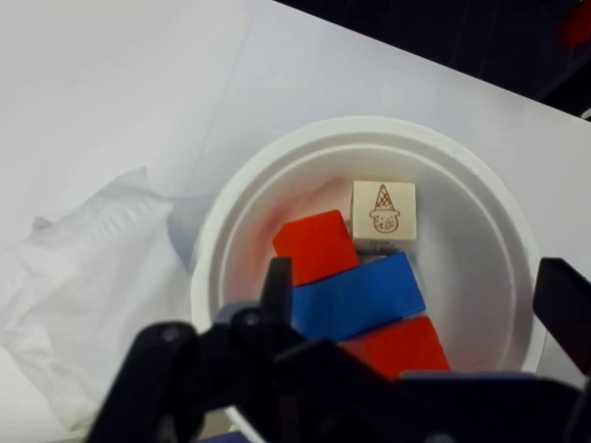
range the point at [365, 104] to the red block at [317, 246]:
10.6 centimetres.
distance camera to the blue block at [361, 298]:
20.9 centimetres.
the point at [83, 323] distance from the blue block at [361, 298]:
12.0 centimetres.
the point at [116, 396] distance from the point at [309, 301]:
12.5 centimetres.
